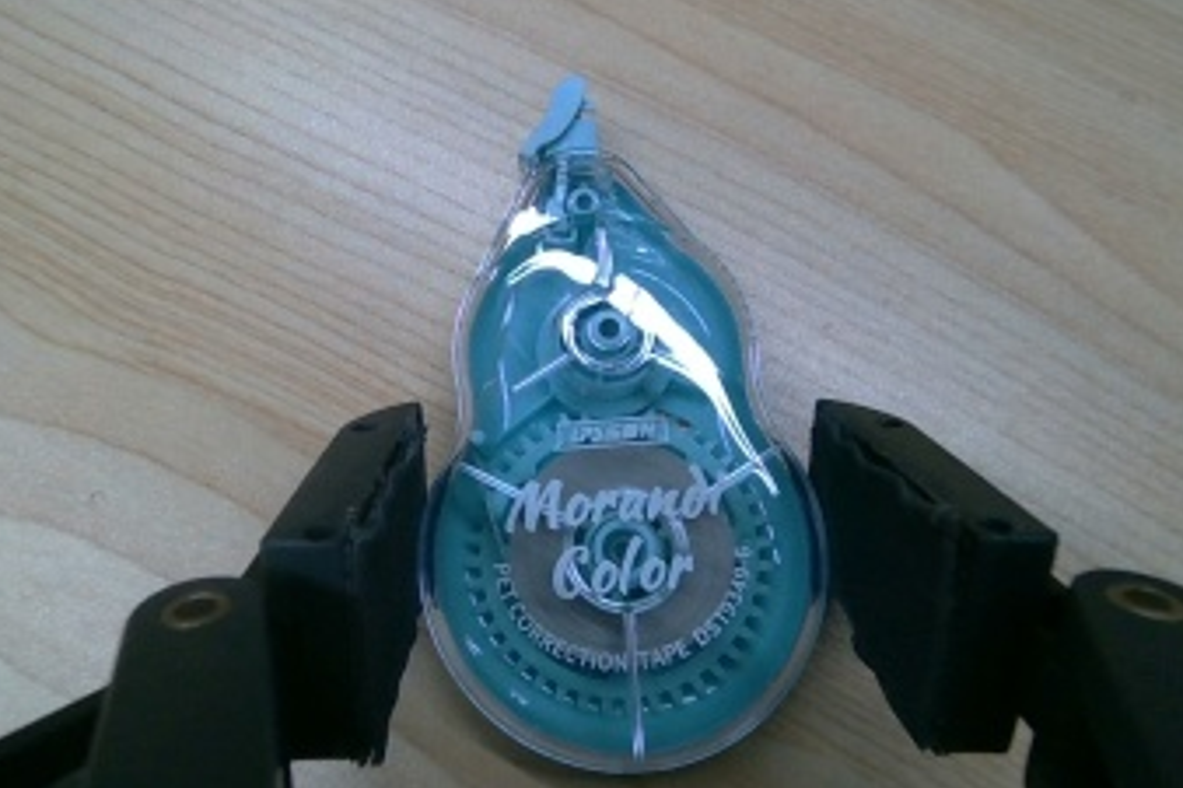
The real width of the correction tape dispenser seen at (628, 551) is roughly 4 cm.
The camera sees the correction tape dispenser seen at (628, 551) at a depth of 9 cm.
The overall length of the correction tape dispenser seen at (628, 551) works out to 7 cm.
